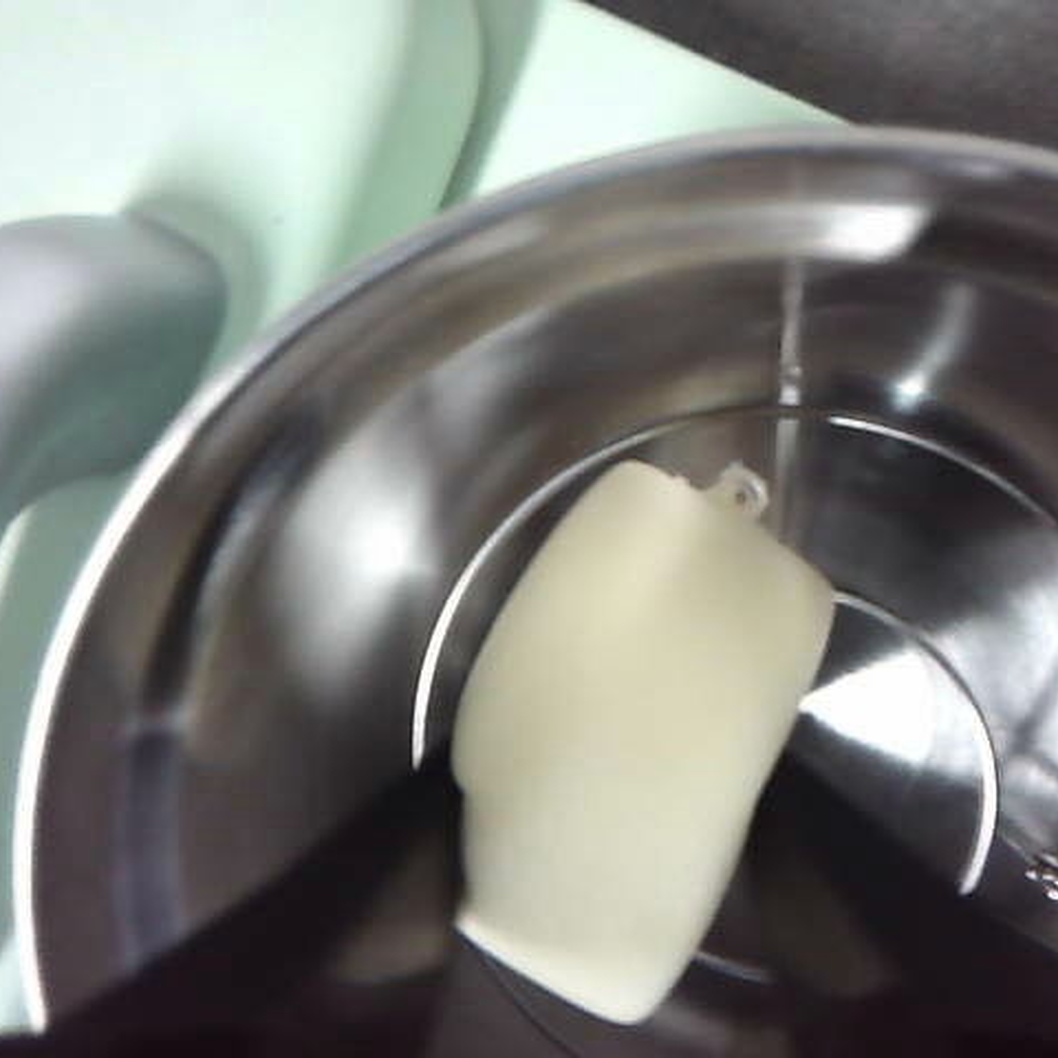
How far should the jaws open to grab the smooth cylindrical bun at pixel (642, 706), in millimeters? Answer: 33 mm
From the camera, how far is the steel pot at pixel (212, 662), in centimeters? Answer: 11.4 cm
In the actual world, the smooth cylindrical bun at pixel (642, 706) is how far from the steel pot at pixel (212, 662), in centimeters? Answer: 5.0 cm
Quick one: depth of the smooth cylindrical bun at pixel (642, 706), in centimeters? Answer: 10.3 cm
